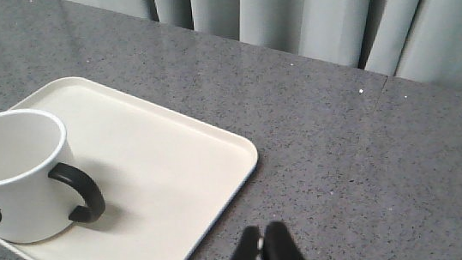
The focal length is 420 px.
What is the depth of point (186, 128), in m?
0.50
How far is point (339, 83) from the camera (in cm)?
57.6
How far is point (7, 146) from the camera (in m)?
0.39
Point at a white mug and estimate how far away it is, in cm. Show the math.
Location: (33, 204)
Edges: (47, 112), (47, 237)
Size in the image = 237 - 112 = 125 px
True size: about 11.1 cm
Depth = focal length * true size / size in the image = 420 * 11.1 / 125 = 37.3 cm
